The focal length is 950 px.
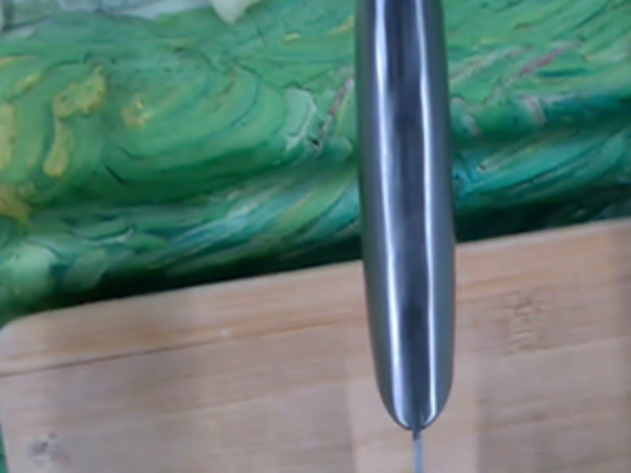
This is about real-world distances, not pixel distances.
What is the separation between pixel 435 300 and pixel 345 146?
0.174 meters

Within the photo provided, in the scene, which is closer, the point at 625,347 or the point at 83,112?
the point at 625,347

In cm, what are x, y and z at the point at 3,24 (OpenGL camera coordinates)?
(-10.6, 7.2, -34.5)

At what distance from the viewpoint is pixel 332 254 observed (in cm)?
31.3

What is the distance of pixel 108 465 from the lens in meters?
0.310

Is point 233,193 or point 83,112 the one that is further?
point 83,112

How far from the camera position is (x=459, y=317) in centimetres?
30.7

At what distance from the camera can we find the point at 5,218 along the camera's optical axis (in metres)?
0.323

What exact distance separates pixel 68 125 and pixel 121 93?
0.021m

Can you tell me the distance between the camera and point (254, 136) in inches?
13.27

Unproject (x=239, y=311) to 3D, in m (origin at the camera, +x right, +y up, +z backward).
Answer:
(-0.024, -0.024, -0.311)

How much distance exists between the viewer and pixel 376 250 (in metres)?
0.168

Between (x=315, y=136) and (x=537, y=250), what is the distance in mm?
87

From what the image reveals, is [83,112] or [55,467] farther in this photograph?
[83,112]

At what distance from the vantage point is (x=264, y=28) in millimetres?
342

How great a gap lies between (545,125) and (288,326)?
111 mm

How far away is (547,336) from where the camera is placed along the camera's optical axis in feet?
0.999

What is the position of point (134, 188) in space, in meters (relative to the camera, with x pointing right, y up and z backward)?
(-0.059, 0.015, -0.325)

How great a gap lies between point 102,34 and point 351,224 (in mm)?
112

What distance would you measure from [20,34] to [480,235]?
0.563 feet

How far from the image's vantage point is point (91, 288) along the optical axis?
315 mm
